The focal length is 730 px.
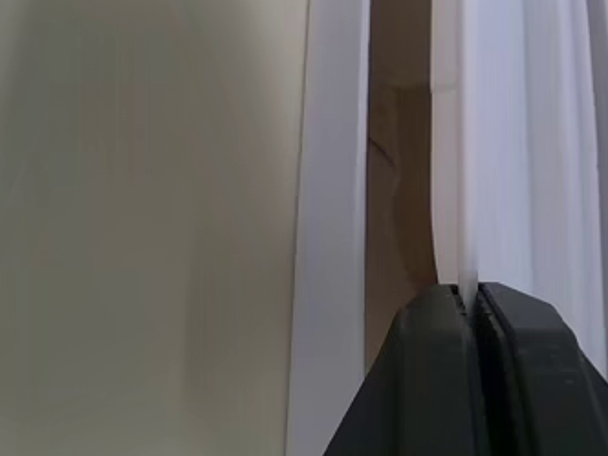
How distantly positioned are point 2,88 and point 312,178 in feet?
0.182

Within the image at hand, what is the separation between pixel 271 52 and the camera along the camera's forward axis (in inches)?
5.59

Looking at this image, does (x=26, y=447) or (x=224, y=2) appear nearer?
(x=26, y=447)

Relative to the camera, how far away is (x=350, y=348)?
129 mm

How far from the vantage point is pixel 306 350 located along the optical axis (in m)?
0.132

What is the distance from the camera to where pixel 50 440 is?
0.106 metres

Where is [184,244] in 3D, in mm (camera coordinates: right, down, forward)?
(-19, 3, 123)

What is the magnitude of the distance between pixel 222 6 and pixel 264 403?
0.239ft

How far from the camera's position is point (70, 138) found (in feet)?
0.382

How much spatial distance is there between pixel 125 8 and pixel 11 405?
0.217 feet

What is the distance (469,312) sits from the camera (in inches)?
3.50

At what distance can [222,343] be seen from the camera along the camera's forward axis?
12.3cm

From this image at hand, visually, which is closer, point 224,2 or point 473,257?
point 473,257

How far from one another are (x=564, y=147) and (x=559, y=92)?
14 millimetres

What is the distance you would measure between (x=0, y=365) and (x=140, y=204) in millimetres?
32

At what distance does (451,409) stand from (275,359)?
66 mm

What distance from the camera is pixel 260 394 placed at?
125mm

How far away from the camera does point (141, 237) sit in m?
0.120

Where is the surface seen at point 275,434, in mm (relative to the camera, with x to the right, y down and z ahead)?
(-5, 35, 125)

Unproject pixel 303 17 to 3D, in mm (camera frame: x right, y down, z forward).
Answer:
(0, -42, 147)
